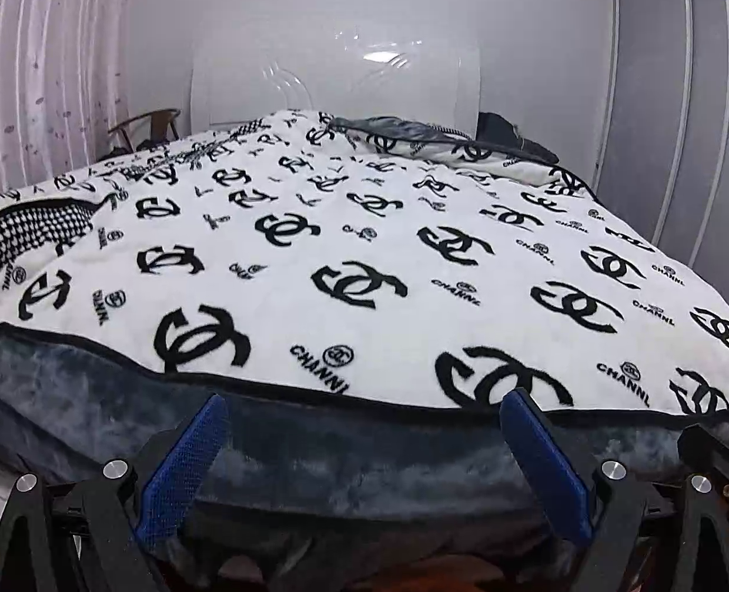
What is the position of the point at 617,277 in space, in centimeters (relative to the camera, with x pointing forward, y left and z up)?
(45.5, -38.6, 3.0)

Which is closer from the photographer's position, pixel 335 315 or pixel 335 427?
pixel 335 427

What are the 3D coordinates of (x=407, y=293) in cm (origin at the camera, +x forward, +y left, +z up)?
(39.6, -4.7, 0.3)

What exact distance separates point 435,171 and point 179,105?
6.646 ft

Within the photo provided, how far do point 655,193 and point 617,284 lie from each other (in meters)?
1.965

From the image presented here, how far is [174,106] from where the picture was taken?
1.940m

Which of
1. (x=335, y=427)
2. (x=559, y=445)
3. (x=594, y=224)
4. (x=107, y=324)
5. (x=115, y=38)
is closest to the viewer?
(x=559, y=445)

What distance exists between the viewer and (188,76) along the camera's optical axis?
6.028 feet

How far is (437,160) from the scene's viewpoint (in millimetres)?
974

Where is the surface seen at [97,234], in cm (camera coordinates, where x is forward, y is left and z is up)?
(45.0, 41.9, 9.8)

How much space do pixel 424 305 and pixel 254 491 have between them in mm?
246

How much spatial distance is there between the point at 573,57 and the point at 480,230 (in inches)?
92.81

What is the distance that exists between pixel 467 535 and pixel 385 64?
2224 millimetres

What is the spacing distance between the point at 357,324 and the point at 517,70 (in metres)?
2.370

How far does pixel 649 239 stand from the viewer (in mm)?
1731

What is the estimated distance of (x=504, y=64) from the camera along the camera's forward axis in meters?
1.858

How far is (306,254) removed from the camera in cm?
47.4

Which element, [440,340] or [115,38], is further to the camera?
[115,38]

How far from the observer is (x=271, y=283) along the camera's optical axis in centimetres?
40.0

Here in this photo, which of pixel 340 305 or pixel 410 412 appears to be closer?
pixel 410 412

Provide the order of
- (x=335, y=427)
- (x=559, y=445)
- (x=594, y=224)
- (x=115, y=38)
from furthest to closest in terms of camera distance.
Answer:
(x=115, y=38) > (x=594, y=224) > (x=335, y=427) > (x=559, y=445)

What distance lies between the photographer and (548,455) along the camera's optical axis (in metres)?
0.078

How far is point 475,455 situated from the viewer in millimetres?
237
